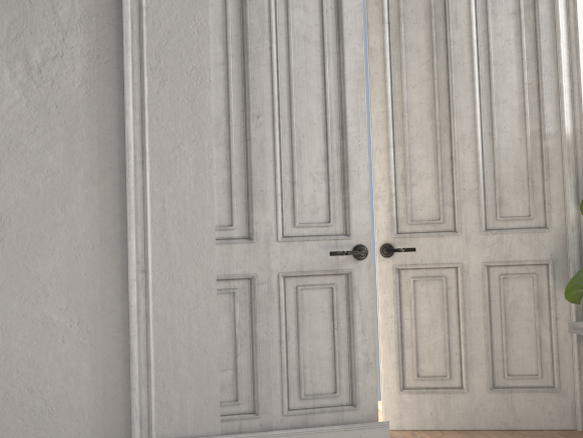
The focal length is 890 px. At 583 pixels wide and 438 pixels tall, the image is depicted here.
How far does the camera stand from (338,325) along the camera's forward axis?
14.8 feet

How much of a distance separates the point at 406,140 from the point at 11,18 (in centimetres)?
211

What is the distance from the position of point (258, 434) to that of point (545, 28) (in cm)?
260

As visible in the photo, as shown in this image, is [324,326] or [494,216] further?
[494,216]

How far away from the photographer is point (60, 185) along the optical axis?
4.32 m

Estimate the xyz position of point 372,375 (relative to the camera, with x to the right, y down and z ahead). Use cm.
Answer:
(41, 79, 451)

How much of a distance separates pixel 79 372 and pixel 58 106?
4.11 ft

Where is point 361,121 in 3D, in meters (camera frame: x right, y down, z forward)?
(0.36, -0.50, 4.55)

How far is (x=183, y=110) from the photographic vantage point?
441cm

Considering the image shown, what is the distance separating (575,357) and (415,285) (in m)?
0.93

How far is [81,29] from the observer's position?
4353mm

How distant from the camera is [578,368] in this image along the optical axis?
15.2 ft

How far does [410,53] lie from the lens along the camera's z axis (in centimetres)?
493

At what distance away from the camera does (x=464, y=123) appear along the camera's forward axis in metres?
4.82

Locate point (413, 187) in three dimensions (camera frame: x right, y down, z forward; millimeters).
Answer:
(681, -176, 4915)

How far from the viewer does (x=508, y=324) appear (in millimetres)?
4762

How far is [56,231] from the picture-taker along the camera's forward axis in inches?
170

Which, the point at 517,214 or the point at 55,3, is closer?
the point at 55,3

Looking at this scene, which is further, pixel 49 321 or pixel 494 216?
pixel 494 216

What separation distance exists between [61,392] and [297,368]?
1.11m

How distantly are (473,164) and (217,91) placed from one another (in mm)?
1443
